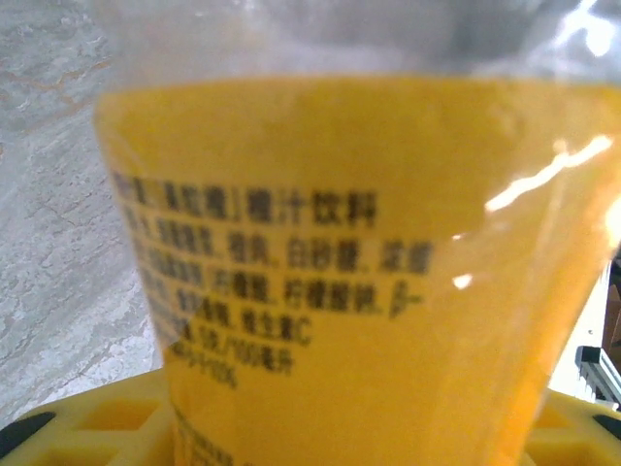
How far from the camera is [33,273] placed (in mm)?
198

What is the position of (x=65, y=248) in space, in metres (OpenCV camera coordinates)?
(-0.138, 0.008, 0.208)

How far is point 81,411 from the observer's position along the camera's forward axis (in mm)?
64

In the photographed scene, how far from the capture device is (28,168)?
20.1 centimetres

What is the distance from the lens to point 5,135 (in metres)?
0.197

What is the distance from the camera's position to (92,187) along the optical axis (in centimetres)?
21.9

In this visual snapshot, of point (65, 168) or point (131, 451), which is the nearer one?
point (131, 451)

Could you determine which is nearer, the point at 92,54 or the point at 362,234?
the point at 362,234

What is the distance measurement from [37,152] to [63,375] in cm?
12.1

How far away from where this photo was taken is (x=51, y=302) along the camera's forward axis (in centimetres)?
20.1

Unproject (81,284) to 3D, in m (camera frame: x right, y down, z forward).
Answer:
(-0.130, 0.029, 0.211)

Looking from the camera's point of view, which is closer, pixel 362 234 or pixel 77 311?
pixel 362 234

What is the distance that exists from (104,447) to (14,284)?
183mm

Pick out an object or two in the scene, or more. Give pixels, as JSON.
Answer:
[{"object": "clear orange-label bottle", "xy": [340, 273]}]

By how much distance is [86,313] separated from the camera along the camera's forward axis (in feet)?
0.691

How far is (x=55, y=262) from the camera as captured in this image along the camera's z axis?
204 mm

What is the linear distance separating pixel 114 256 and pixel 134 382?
170 millimetres

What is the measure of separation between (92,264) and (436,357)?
0.716 ft
